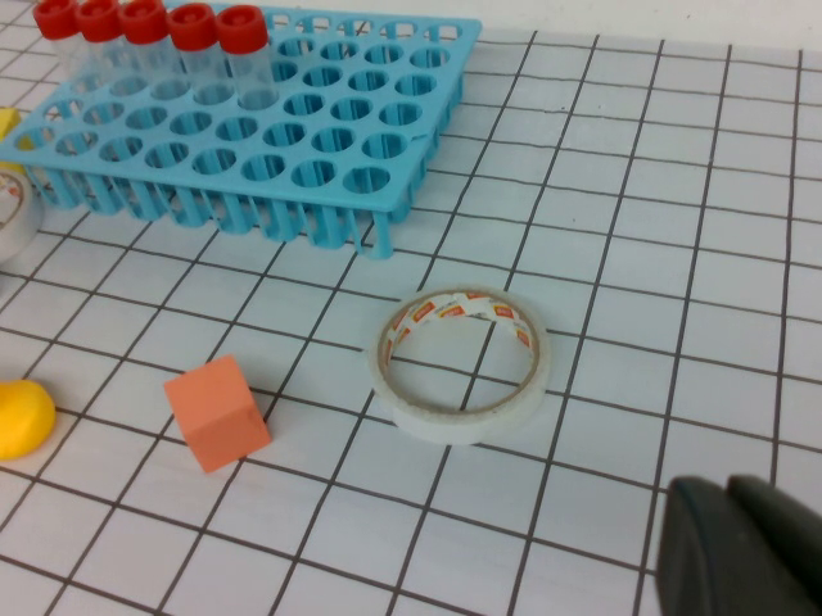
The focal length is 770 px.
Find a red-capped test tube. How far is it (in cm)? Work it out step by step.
Pixel: (144, 25)
Endpoints: (133, 55), (171, 43)
Apparent span = sqrt((171 - 133)**2 + (55 - 43)**2) = 40 px
True span ~ 2.6 cm
Depth = focal length * true span / apparent span = 770 * 2.6 / 40 = 50.0 cm
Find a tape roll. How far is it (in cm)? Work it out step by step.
Pixel: (438, 424)
Endpoints: (369, 365), (550, 365)
Apparent span = 550 - 369 = 181 px
True span ~ 9.2 cm
Depth = focal length * true span / apparent span = 770 * 9.2 / 181 = 39.1 cm
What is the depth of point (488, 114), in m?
0.561
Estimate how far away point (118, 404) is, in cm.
41.9
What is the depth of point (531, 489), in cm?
36.6
